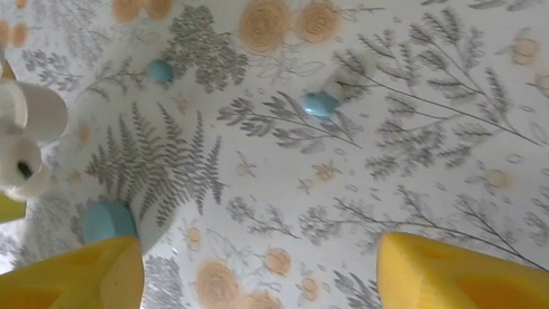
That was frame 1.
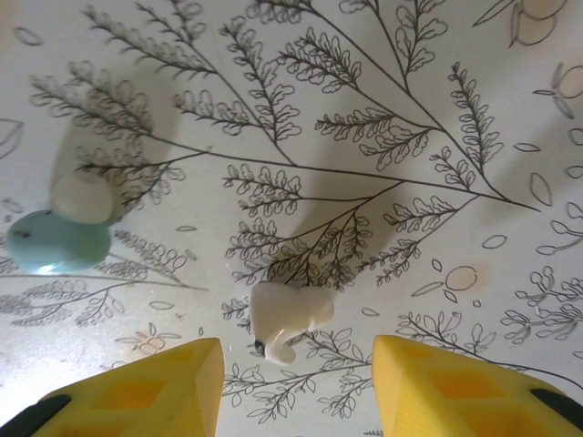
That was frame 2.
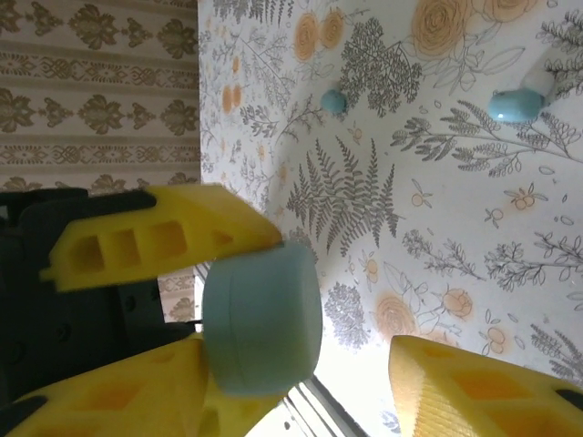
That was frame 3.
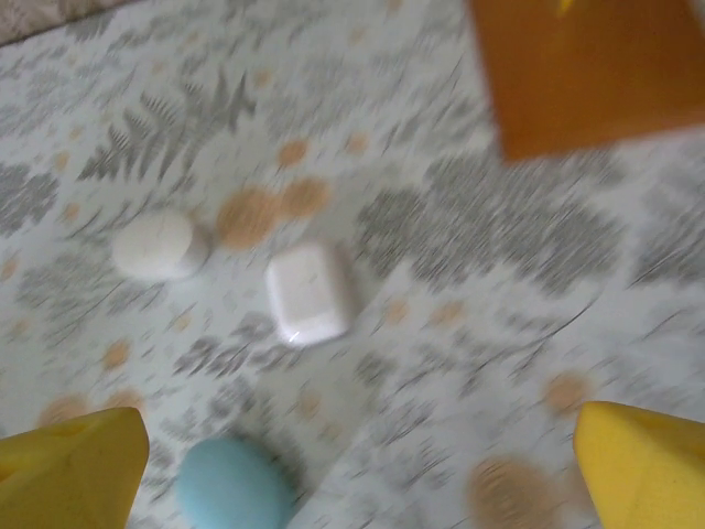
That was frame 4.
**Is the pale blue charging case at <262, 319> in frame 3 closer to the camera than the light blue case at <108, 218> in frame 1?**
Yes

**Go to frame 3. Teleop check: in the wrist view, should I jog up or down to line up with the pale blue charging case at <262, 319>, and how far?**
0.5 inches up

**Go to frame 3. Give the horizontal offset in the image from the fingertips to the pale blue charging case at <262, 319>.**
0.3 inches to the left

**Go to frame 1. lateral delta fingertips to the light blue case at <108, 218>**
4.6 inches to the left

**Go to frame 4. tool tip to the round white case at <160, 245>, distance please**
8.4 inches

